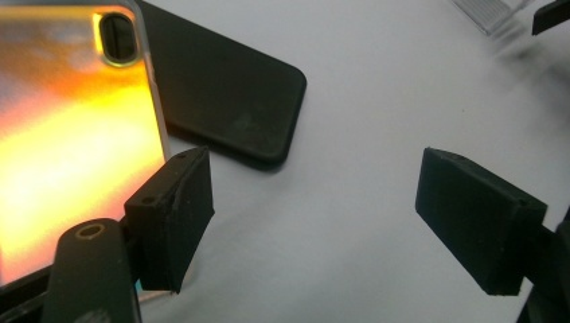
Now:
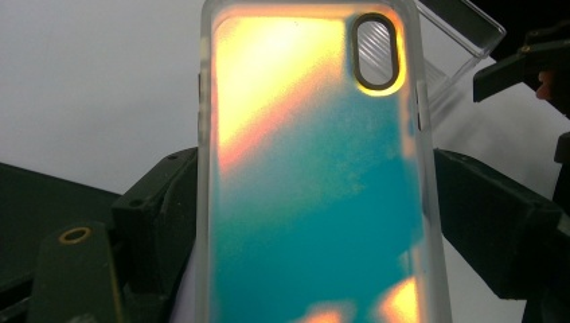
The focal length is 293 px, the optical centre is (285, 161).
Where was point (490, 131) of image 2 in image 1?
[551, 62]
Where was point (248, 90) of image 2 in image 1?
out of view
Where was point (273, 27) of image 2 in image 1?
out of view
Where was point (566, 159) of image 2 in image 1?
moved
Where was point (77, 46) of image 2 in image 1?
out of view
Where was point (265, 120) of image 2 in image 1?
out of view
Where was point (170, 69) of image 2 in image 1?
out of view
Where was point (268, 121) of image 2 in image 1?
out of view
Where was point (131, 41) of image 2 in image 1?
out of view
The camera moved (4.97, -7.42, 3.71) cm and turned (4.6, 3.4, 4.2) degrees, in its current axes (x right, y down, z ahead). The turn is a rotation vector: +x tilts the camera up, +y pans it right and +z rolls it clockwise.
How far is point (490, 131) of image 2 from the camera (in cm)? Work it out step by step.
Match in image 1: (551, 62)
Lens distortion: small
Without the rotation = (551, 62) rotated by (-4.6, -3.4, -4.2) degrees = (508, 75)
Disparity in y = 75 − 131 = -56 px
Pixels from centre = 75 − 161 = -86 px
Depth = (focal length × move down − pixels from centre × move ahead) / disparity = (293 × (-7.42) − (-86) × 3.71) / (-56) = (-2174.06 − (-319.06)) / (-56) = -1855 / (-56) = 33.1 cm
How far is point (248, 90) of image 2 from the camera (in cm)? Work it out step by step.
Match in image 1: out of view, so can't triangulate
Depth ≈ 8.3 cm
